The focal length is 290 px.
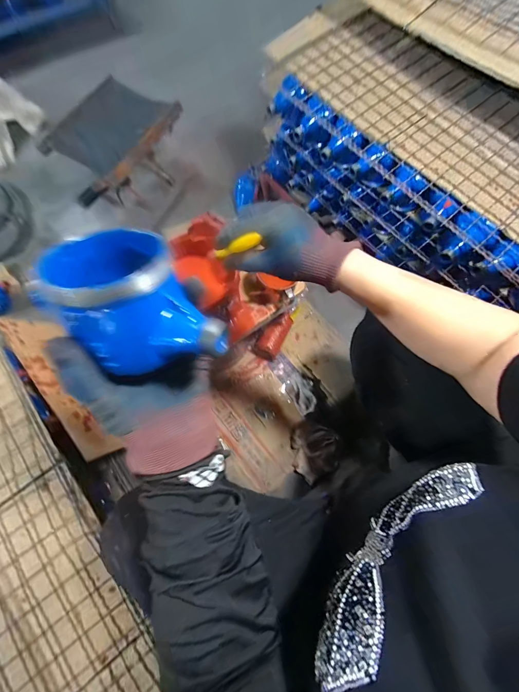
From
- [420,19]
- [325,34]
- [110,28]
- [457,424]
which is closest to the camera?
[457,424]

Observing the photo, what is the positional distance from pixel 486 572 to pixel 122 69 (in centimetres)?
214.2

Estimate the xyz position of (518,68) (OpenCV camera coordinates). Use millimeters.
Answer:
(476, -511, 528)

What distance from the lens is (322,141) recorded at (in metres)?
0.700

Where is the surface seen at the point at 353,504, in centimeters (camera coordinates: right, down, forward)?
(12.5, 21.0, 38.0)

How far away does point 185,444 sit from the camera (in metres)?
0.239

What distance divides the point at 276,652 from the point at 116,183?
0.991 metres

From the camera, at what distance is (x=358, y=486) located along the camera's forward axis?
0.396 metres

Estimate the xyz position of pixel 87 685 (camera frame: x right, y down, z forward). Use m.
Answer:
(-0.236, 0.465, 0.393)

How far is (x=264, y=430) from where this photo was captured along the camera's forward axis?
0.772m

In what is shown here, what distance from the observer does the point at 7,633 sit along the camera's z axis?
0.411 metres

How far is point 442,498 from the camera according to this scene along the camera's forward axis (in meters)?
0.223

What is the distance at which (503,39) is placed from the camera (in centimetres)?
53.0

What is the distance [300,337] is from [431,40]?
68.9 cm

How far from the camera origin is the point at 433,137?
59.5 cm

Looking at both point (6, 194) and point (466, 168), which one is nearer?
point (466, 168)

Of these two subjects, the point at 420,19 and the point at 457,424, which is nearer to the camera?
the point at 457,424

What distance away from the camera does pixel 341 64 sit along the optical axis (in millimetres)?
651

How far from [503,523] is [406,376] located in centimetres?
25.7

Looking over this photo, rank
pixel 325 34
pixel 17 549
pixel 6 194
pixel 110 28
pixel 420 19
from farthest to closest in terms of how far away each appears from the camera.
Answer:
pixel 110 28 → pixel 6 194 → pixel 325 34 → pixel 420 19 → pixel 17 549

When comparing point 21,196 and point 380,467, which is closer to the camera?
point 380,467

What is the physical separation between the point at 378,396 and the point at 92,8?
1935 millimetres

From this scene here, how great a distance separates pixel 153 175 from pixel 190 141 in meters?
0.207
